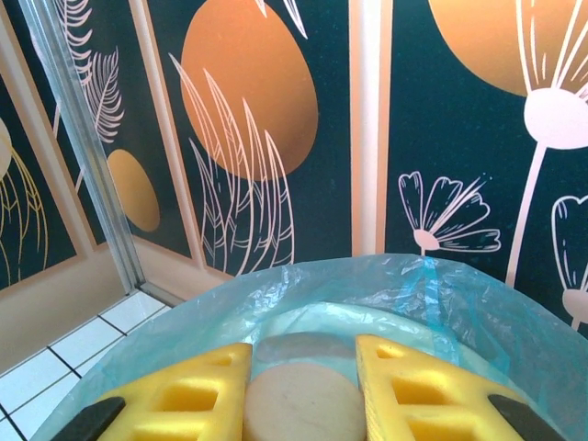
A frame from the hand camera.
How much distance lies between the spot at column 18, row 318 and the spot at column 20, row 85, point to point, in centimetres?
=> about 43.8 centimetres
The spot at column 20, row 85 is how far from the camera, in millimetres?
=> about 632 millimetres
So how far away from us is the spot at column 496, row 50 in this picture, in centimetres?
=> about 28.1 centimetres
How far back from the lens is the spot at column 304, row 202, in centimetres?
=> about 46.9 centimetres
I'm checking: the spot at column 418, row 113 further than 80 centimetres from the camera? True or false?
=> false
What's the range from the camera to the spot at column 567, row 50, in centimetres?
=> about 25.7 centimetres
